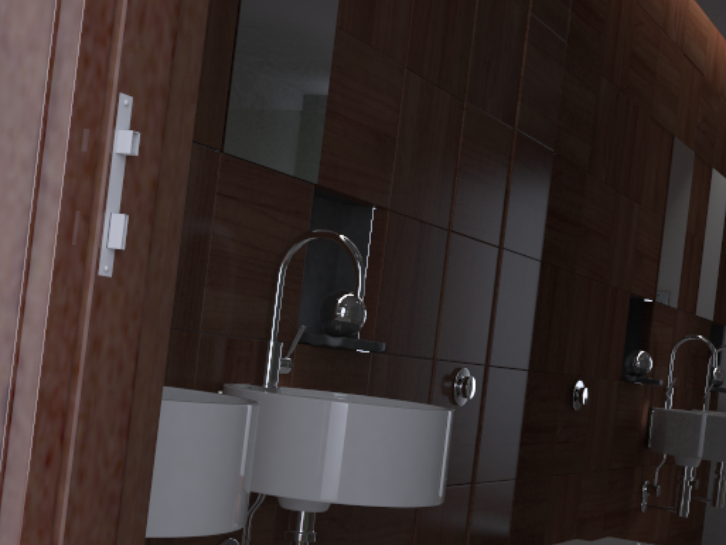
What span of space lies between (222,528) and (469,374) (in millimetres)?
1666

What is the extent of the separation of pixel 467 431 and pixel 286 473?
1262 millimetres

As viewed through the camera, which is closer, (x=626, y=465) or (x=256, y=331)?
(x=256, y=331)

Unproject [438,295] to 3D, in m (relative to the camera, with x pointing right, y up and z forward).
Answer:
(0.18, -0.06, 3.05)

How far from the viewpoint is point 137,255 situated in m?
1.00

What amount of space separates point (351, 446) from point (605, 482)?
62.1 inches

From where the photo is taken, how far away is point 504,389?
3.44 metres

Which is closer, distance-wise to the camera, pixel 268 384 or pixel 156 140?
pixel 156 140

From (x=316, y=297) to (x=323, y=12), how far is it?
2.06 ft

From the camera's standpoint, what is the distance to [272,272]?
2.42 meters

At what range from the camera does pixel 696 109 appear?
3.44 metres

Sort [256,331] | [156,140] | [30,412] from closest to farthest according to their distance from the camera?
[30,412]
[156,140]
[256,331]

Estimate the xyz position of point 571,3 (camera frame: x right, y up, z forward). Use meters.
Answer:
(0.60, 0.78, 3.65)

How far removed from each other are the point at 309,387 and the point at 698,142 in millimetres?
1468

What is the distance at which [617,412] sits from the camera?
136 inches

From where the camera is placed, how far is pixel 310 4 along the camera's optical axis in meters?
2.47

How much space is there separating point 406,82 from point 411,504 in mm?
1096

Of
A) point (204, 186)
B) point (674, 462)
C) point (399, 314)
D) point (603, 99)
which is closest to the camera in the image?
point (204, 186)

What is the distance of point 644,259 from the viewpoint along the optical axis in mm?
3459

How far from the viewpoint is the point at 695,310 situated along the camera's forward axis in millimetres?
3372

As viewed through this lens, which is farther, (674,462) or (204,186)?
(674,462)

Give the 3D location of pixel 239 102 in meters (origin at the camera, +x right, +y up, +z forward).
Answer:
(-0.21, 0.30, 2.29)

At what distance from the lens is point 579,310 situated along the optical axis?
11.6ft
